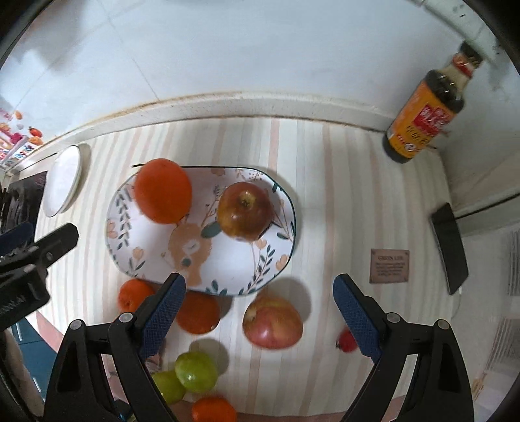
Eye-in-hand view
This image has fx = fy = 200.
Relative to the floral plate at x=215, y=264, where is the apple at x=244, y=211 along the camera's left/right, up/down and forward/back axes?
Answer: 0.040 m right, 0.063 m up, 0.044 m back.
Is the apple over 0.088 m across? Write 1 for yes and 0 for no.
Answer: 0
